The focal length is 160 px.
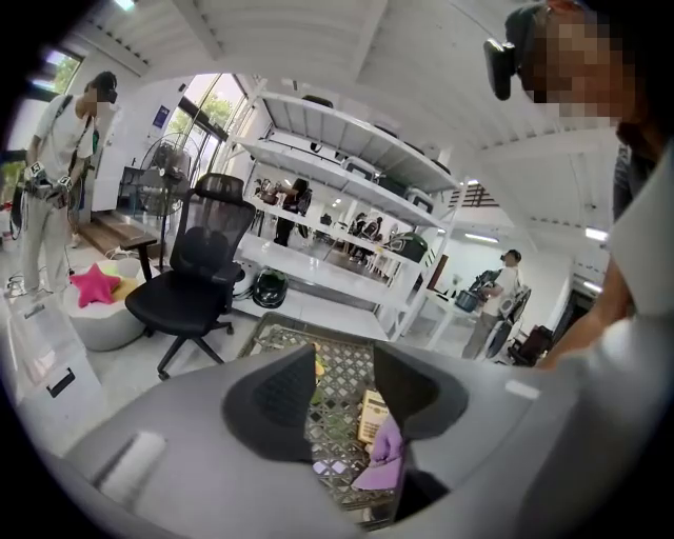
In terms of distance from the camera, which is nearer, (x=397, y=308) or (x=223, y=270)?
(x=223, y=270)

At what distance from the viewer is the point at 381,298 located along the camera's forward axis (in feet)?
4.70

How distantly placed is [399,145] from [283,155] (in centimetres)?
86.7

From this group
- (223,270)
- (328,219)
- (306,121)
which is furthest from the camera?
(328,219)

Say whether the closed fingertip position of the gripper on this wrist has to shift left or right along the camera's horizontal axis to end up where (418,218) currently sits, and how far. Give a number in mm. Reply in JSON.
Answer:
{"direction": "right", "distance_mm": 728}

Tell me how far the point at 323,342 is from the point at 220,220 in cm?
97.3

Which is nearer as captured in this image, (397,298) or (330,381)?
(330,381)

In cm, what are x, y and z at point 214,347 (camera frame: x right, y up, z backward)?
(-89.7, -58.0, -88.8)

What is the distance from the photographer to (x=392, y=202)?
1.24 m

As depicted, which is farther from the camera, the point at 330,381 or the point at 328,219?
the point at 328,219

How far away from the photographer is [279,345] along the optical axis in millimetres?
469

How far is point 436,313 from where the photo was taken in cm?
265.1

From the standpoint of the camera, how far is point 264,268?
1.53 metres

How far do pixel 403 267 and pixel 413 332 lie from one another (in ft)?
4.07

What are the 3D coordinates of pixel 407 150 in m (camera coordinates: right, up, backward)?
(0.527, 0.918, -1.018)

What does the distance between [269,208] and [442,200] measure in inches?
68.50

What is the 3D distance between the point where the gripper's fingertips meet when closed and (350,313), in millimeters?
1817

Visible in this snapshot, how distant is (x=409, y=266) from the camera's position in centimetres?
182.8

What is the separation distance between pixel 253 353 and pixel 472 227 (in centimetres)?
551.7

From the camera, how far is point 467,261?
425.7 centimetres

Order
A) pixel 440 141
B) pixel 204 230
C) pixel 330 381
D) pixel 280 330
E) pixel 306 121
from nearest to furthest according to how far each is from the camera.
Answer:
1. pixel 330 381
2. pixel 280 330
3. pixel 204 230
4. pixel 306 121
5. pixel 440 141

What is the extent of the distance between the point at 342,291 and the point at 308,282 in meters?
0.70

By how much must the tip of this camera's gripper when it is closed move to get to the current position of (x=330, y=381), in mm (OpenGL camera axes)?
(-36, -289, -303)

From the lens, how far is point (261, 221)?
248.6cm

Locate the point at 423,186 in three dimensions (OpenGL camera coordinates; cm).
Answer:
(95.2, 91.0, -155.8)

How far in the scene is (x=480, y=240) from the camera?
3981 millimetres

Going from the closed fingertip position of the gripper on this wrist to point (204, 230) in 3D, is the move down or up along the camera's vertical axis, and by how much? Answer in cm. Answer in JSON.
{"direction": "up", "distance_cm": 29.4}
